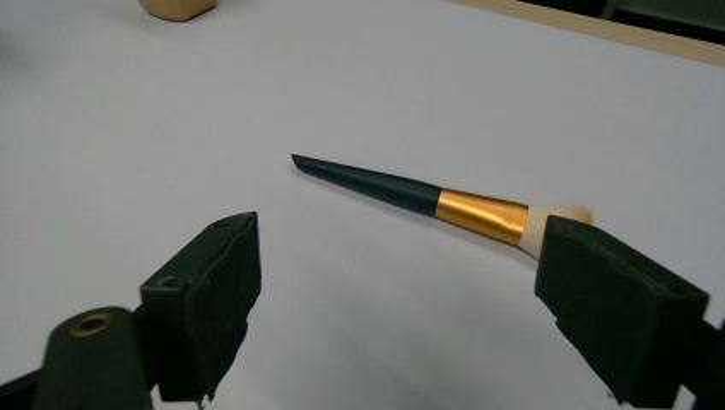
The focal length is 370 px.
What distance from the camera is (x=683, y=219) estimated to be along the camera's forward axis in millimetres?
198

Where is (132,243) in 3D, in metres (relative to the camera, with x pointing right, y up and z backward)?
(-0.130, -0.022, -0.210)

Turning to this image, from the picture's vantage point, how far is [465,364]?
15.8 cm

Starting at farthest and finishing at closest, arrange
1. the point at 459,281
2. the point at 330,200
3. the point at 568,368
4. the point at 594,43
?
the point at 594,43
the point at 330,200
the point at 459,281
the point at 568,368

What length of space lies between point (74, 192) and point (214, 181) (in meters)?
0.092

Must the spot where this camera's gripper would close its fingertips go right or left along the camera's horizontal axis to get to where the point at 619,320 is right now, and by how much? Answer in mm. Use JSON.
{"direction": "right", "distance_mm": 41}

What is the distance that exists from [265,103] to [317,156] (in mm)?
77

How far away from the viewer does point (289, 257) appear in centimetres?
19.8

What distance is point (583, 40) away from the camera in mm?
323

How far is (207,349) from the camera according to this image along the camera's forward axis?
0.225 feet

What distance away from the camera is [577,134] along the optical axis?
0.246 metres

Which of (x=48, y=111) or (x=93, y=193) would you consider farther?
(x=48, y=111)

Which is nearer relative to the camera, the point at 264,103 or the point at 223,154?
the point at 223,154

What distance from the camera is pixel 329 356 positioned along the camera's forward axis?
164 millimetres

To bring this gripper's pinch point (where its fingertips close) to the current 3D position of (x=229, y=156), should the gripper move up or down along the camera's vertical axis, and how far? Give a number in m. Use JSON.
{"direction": "up", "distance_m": 0.039}

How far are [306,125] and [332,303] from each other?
13.9 centimetres

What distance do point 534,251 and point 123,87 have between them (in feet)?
1.115

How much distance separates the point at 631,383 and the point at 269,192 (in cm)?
19.7

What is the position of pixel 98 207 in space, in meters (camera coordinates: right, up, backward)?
(-0.163, -0.002, -0.228)

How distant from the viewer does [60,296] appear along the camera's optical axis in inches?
7.50

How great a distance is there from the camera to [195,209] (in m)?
0.223

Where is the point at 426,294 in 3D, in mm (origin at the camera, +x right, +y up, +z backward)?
(31, -44, -180)

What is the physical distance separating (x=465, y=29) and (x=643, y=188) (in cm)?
21.4

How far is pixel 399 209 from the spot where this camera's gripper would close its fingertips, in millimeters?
103

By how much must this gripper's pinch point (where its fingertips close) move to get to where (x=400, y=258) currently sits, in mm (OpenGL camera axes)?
(11, -22, -81)

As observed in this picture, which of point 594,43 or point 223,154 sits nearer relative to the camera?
point 223,154

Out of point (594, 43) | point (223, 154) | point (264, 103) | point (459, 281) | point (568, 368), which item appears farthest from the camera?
point (594, 43)
